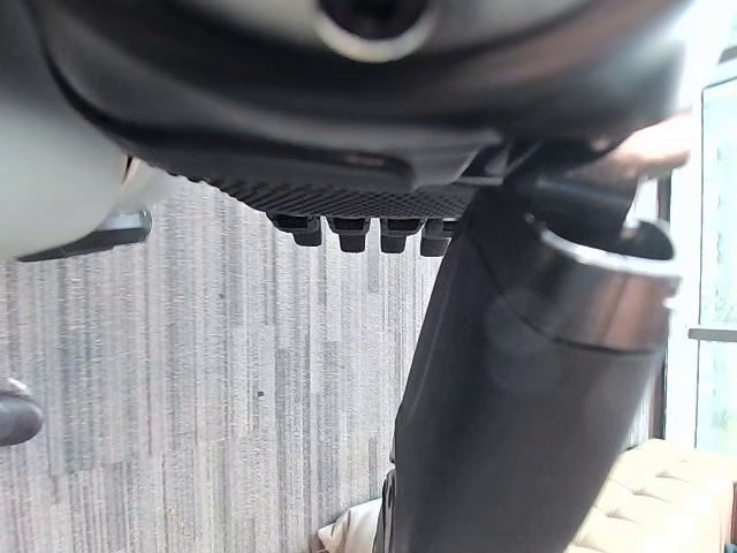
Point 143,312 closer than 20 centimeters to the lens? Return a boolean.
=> False
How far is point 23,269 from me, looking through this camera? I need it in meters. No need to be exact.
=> 0.44 meters.
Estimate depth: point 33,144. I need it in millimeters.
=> 74 millimeters.
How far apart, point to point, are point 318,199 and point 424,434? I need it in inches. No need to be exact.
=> 2 inches.
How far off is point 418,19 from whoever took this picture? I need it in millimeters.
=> 35 millimeters.
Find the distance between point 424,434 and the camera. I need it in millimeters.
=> 66 millimeters.
